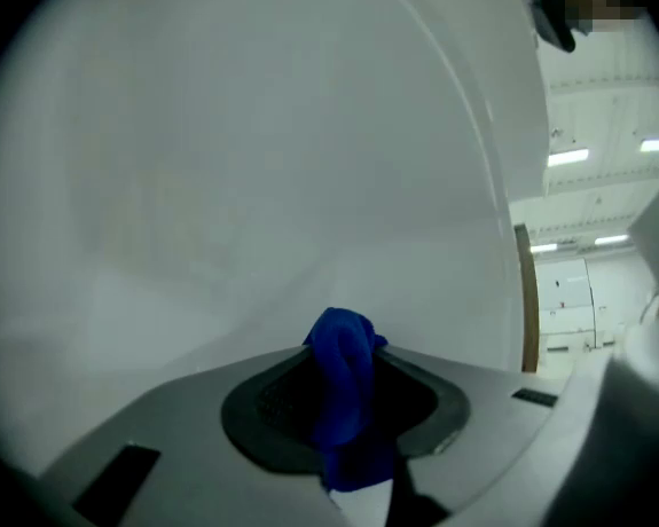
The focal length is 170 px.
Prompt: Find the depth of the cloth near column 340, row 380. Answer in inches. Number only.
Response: 3.1

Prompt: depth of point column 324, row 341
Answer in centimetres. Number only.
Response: 7.8

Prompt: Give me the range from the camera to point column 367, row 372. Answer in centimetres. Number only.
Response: 7.7

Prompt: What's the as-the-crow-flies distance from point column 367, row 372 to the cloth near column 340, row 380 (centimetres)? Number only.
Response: 1.4

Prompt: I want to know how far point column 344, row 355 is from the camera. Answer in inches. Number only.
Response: 3.1

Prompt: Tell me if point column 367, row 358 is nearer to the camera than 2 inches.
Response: No

